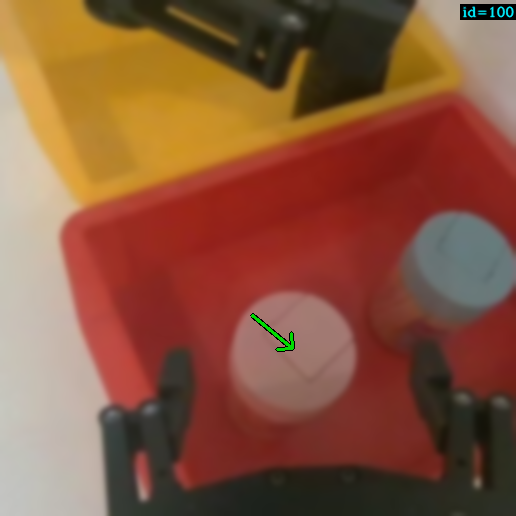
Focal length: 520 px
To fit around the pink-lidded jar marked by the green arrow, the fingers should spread 5 cm.
